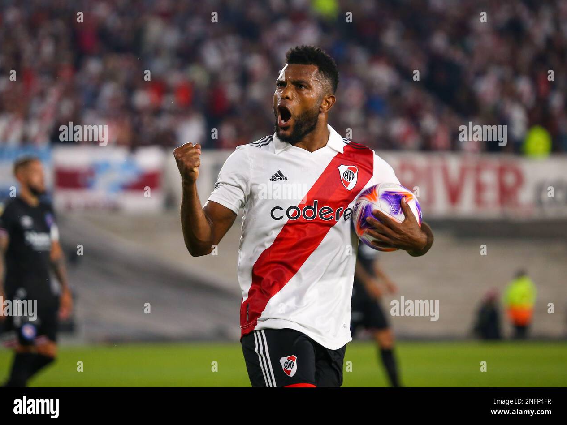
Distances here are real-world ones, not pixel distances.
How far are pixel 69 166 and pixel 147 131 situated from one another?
1.82 meters

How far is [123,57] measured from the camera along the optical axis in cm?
1889

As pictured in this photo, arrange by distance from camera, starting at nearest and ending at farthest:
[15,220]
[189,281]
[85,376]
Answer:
[15,220]
[85,376]
[189,281]

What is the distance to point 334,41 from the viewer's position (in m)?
20.6

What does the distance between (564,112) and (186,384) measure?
12417 mm

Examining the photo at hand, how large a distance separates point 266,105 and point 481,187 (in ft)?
15.7

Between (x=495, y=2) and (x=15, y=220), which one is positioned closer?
(x=15, y=220)

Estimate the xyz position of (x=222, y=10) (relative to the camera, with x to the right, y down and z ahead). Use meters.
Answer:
(-1.42, -4.74, 20.47)

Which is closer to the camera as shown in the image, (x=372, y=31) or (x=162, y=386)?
(x=162, y=386)

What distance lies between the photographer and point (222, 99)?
18.5 m

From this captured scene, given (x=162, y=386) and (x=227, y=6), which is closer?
(x=162, y=386)

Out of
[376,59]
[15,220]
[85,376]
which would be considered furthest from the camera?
[376,59]

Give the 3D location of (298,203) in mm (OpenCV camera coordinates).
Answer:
(76, -44, 4485)

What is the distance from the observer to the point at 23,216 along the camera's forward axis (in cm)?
862

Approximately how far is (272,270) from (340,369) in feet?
2.04

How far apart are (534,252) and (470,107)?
11.5ft

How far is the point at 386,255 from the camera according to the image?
1833 cm

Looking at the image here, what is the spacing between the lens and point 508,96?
19305mm

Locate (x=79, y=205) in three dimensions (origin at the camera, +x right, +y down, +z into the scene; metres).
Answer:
(-3.96, -0.14, 16.89)

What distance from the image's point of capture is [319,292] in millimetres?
4437

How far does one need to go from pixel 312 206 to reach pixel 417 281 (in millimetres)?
14155

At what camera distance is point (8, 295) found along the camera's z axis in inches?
342

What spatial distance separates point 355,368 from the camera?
476 inches
